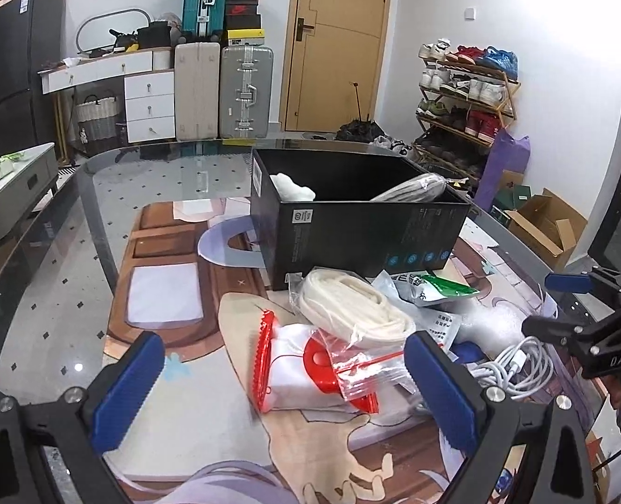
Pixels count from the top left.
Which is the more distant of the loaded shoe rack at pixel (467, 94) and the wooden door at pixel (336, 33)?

The wooden door.

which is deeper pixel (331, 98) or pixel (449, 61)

Pixel (331, 98).

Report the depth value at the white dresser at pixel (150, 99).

4.8 feet.

